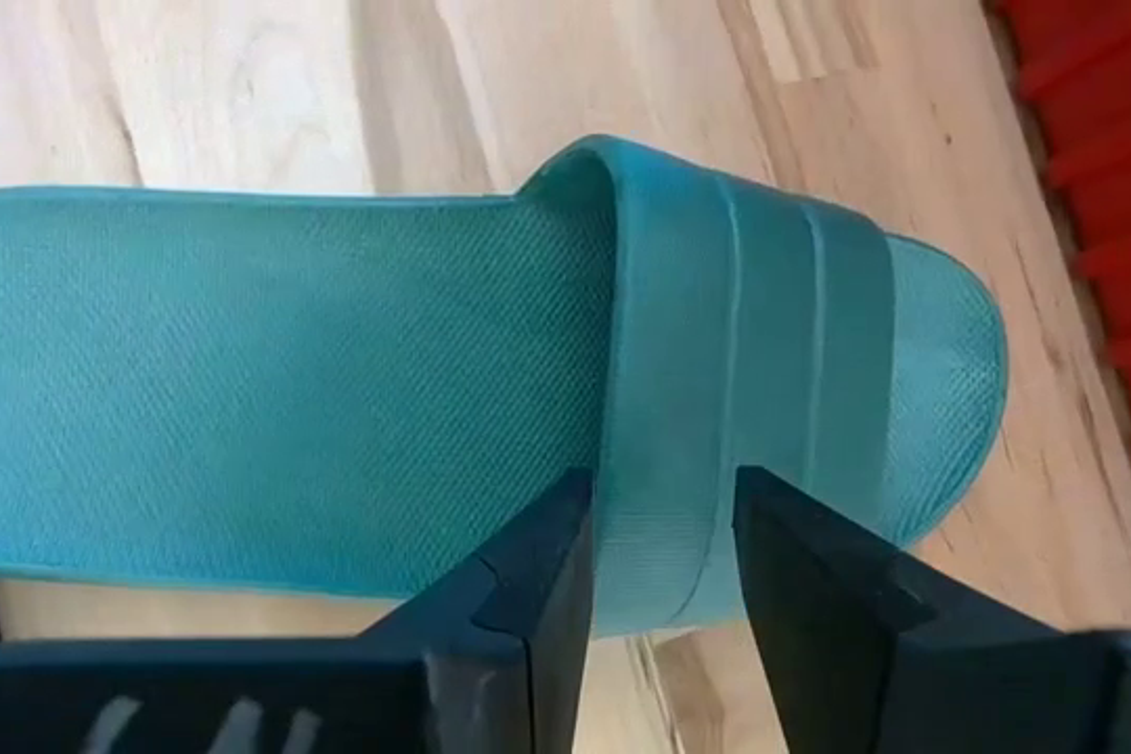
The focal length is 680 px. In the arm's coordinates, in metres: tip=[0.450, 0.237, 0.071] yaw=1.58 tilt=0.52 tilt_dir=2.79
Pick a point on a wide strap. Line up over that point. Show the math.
Wide strap: pixel (734, 396)
Going straight down, the gripper lands at: (657, 492)
Error right in the image ≈ 0.015 m
Error up in the image ≈ 0.017 m
Image right, in the arm's axes = (cos(yaw), sin(yaw)) = (cos(1.58), sin(1.58)) = (-0.009, 1.000)
Image up, in the arm's axes = (-sin(yaw), cos(yaw)) = (-1.000, -0.009)
Move = error right × image right + error up × image up = 0.015 × (-0.009, 1.000) + 0.017 × (-1.000, -0.009) = (-0.017, 0.015) m
Target = tip + move = (0.450, 0.237) + (-0.017, 0.015) = (0.433, 0.252) m
Distance to move = √((-0.017)² + 0.015²) = 0.023 m
Lined up already (within 0.02 m)? 0.023 ≥ 0.02, so no
